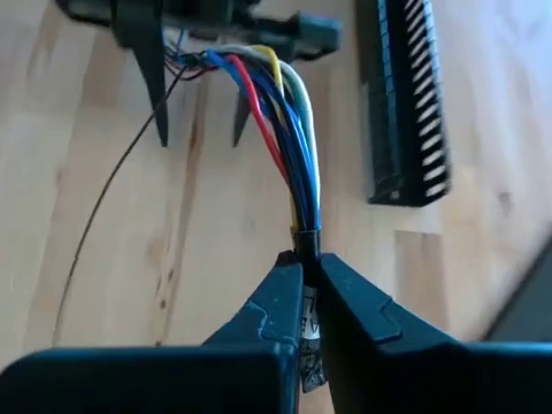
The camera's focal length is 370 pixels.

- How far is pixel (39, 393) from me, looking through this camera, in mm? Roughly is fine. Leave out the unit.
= 34
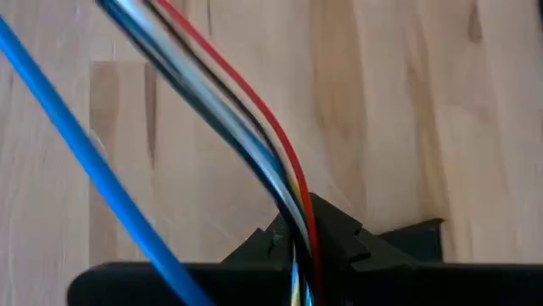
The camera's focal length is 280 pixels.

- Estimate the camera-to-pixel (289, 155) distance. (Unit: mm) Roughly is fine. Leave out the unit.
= 136
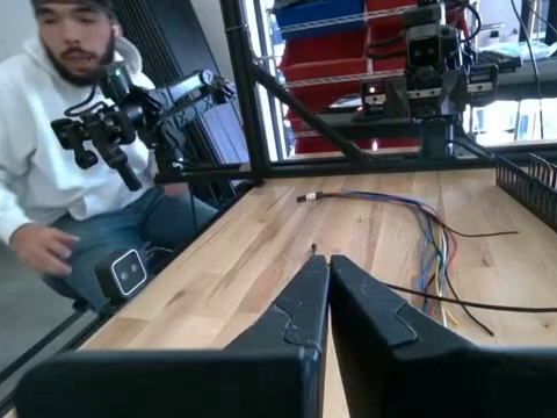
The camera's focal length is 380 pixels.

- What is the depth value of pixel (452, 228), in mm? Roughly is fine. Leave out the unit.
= 469
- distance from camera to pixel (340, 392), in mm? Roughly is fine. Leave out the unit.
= 279
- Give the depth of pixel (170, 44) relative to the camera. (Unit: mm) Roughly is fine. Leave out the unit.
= 1319
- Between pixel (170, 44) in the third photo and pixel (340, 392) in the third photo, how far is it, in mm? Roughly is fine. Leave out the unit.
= 1328
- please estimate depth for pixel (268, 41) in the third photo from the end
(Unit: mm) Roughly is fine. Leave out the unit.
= 256
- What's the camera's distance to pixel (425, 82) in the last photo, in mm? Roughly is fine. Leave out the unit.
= 510
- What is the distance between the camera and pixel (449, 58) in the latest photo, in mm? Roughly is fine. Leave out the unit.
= 511
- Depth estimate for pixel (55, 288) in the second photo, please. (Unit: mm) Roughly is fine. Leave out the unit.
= 107
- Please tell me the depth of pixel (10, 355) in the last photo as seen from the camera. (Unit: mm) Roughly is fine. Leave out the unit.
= 1722
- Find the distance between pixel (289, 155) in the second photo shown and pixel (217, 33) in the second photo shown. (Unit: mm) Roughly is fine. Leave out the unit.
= 70
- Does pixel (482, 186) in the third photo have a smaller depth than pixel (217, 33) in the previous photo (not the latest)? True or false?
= False.
